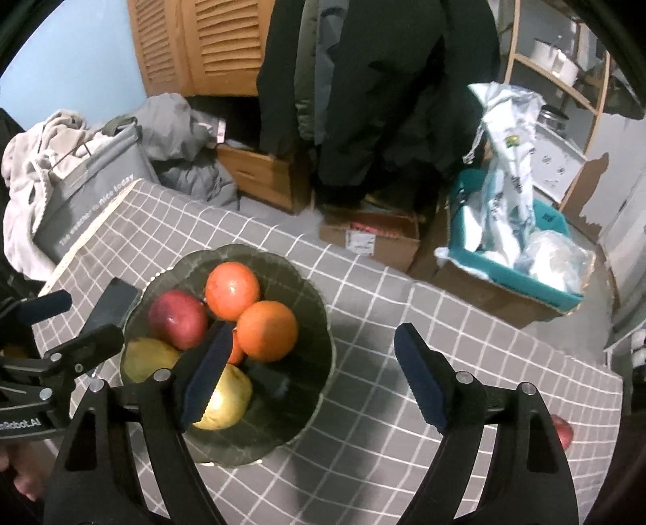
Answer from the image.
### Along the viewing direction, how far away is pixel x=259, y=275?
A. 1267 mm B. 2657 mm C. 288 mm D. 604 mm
C. 288 mm

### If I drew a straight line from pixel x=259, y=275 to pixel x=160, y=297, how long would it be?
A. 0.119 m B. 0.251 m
A. 0.119 m

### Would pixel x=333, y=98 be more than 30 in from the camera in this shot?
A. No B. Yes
A. No

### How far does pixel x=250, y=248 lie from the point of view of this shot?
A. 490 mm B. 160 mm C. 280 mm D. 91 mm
C. 280 mm

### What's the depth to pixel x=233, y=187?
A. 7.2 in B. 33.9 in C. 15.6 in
B. 33.9 in

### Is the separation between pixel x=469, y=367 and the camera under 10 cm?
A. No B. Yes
A. No

